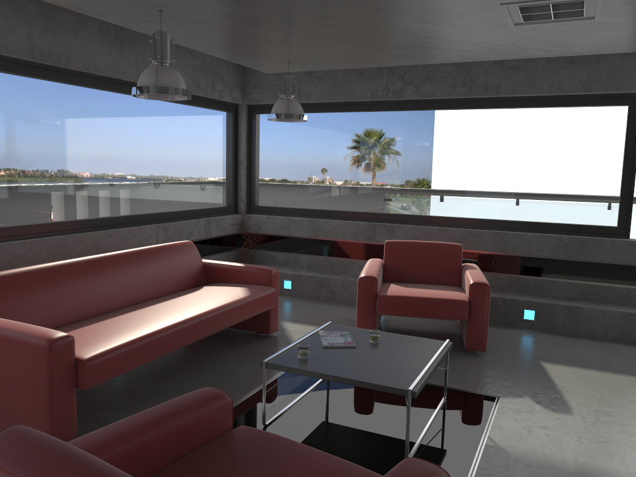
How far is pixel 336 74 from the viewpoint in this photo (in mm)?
6820

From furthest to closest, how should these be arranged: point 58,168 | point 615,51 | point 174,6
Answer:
point 58,168, point 615,51, point 174,6

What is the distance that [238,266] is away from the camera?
17.5 ft

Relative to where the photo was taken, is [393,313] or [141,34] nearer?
[393,313]

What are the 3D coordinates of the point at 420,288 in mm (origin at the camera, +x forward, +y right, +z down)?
(5248, 974, 476)

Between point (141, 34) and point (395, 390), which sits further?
point (141, 34)

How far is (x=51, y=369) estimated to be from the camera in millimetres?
3029

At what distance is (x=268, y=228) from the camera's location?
746cm

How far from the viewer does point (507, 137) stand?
623 cm

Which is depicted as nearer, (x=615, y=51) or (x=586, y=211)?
(x=615, y=51)

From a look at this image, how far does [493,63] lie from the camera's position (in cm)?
603

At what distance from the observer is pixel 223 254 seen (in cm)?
729

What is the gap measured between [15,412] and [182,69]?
4273 mm

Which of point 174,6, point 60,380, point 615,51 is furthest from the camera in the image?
point 615,51

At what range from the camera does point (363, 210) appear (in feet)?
23.2

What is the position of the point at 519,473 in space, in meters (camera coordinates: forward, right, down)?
(3.01, 1.10, 1.28)

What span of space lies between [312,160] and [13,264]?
3874 millimetres

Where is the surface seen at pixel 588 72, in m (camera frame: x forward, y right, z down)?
(5.66, 2.78, -1.70)

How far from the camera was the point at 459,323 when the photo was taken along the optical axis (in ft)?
18.3

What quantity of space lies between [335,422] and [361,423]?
16cm

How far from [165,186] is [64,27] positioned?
2036 mm

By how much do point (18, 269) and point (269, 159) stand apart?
166 inches

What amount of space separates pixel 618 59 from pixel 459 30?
8.32ft
